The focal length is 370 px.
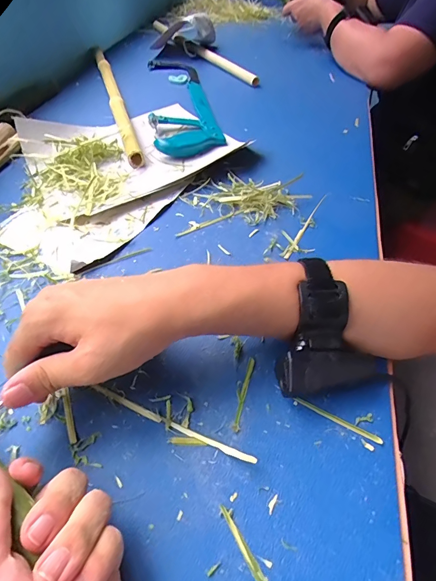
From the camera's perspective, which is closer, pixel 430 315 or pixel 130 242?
pixel 430 315

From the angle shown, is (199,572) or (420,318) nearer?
(199,572)

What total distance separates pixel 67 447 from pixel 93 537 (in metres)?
0.090

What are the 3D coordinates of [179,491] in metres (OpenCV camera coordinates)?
(-0.026, 0.136, 0.246)

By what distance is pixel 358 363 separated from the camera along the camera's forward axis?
277 millimetres

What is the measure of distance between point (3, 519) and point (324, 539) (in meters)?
0.185

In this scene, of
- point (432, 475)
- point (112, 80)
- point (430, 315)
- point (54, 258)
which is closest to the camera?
point (430, 315)

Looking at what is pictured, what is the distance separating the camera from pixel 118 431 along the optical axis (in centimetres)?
27.3

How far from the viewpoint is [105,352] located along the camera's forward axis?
0.227m

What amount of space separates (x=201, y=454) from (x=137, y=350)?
0.303 ft

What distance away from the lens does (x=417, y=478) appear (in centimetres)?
109.9

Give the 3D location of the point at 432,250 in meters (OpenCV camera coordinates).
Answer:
(0.623, -0.117, 1.060)

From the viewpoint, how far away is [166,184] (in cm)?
47.6

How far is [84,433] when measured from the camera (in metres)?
0.271

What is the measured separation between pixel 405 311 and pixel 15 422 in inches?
12.47

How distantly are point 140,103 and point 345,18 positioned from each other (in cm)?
44.9

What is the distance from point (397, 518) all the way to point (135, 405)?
0.197 meters

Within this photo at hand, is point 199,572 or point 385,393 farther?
point 385,393

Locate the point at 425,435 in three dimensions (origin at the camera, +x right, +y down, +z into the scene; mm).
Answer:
(637, 444, 1116)

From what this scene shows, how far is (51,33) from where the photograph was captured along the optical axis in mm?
684

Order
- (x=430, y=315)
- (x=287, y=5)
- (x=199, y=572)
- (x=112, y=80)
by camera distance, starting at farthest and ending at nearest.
1. (x=287, y=5)
2. (x=112, y=80)
3. (x=430, y=315)
4. (x=199, y=572)

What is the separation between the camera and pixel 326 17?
767mm

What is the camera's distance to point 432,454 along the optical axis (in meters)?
1.099
